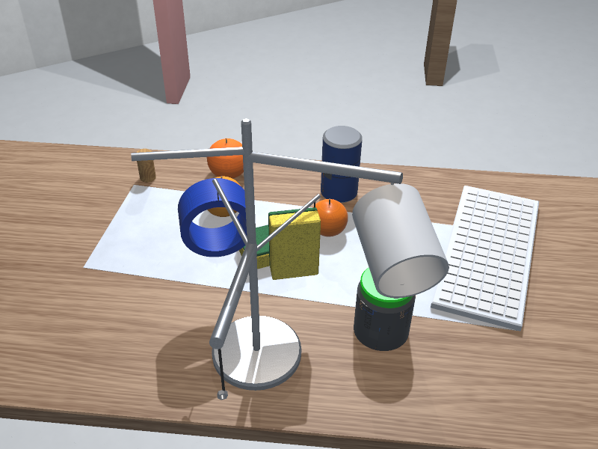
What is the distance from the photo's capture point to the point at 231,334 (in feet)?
3.066

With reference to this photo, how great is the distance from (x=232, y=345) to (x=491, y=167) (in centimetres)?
218.0

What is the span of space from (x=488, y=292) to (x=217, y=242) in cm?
40.8

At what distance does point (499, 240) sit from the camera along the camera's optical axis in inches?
42.61

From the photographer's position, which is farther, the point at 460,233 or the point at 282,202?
the point at 282,202

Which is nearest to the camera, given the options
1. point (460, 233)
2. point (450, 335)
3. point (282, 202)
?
point (450, 335)

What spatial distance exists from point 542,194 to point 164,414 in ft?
2.486

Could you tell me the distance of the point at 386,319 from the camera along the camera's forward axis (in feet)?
2.894

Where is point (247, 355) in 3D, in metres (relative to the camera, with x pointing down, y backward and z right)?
(0.176, -0.907, -0.070)

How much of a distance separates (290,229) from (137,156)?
23.4 centimetres

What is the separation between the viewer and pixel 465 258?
1.050m

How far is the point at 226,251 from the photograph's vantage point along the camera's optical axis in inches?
36.03

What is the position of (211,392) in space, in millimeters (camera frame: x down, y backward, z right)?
(219, -878, -114)

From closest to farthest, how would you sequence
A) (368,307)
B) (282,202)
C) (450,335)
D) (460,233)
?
(368,307) < (450,335) < (460,233) < (282,202)

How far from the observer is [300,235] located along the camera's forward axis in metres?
0.850

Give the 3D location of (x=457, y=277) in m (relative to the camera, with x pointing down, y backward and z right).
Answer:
(0.080, -1.023, 0.242)

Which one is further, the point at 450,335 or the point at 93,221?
the point at 93,221

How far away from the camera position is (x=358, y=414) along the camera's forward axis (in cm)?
85.6

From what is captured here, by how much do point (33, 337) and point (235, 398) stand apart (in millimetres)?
306

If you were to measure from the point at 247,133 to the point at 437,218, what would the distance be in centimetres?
55.5

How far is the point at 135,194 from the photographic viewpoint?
1190mm

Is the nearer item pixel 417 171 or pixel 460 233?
pixel 460 233

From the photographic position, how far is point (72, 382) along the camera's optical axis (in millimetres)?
887
